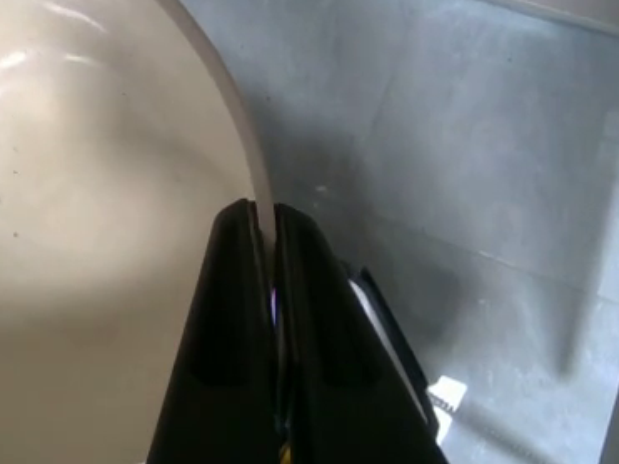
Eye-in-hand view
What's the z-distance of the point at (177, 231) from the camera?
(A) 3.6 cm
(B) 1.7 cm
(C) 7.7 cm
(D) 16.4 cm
(D) 16.4 cm
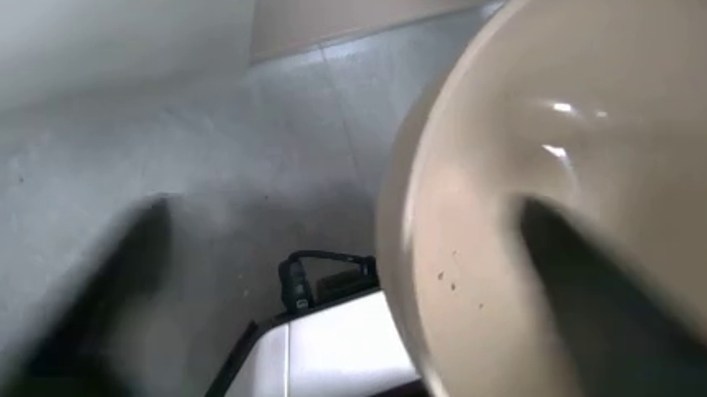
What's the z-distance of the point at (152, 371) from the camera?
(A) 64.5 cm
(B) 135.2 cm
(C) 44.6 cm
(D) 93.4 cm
(A) 64.5 cm
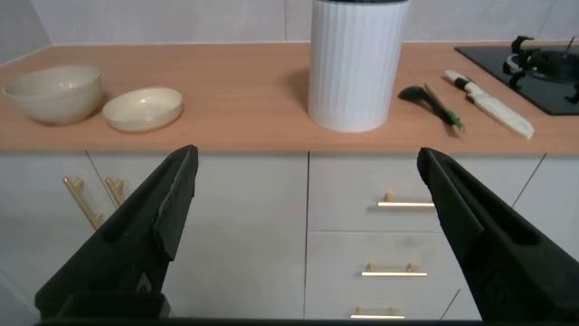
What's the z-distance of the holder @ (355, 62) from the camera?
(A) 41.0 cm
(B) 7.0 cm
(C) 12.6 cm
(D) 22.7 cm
(A) 41.0 cm
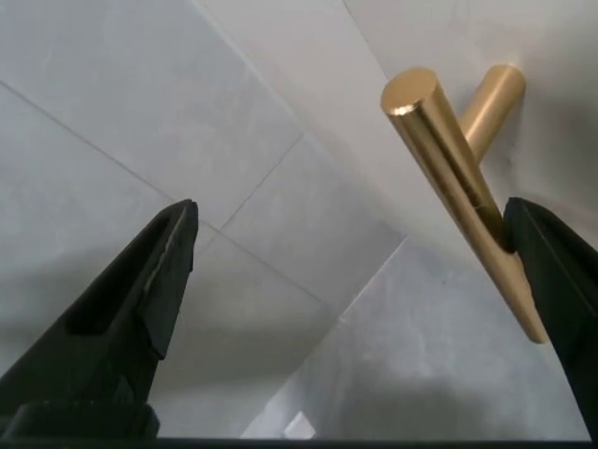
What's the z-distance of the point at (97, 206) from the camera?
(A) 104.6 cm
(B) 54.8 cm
(B) 54.8 cm
